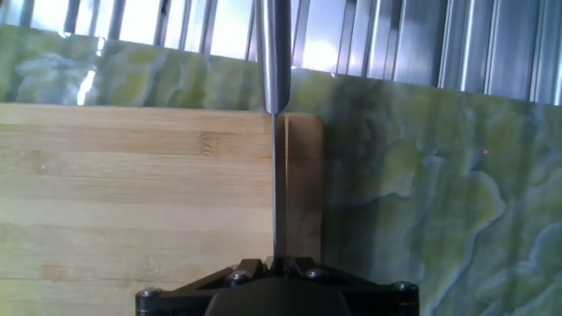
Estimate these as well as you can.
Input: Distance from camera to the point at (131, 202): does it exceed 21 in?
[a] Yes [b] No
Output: b
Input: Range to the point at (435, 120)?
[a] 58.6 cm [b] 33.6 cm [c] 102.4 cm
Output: b
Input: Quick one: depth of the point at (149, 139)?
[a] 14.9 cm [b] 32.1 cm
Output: b
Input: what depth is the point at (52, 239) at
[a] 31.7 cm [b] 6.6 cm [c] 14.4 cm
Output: a
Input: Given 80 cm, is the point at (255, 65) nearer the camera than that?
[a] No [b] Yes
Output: b
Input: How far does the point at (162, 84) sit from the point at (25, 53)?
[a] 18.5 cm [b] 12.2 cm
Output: b
